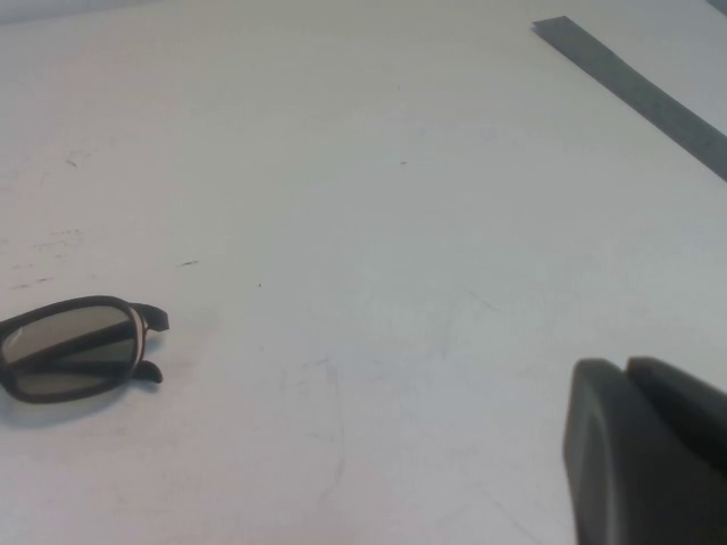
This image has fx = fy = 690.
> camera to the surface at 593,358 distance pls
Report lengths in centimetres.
approx. 29.6 centimetres
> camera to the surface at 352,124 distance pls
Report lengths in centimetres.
approx. 45.1 centimetres
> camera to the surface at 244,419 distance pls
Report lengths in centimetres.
approx. 28.0 centimetres
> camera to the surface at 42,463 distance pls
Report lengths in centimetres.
approx. 27.8 centimetres
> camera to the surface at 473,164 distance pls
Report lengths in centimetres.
approx. 40.4 centimetres
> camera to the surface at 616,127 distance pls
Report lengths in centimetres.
approx. 43.3 centimetres
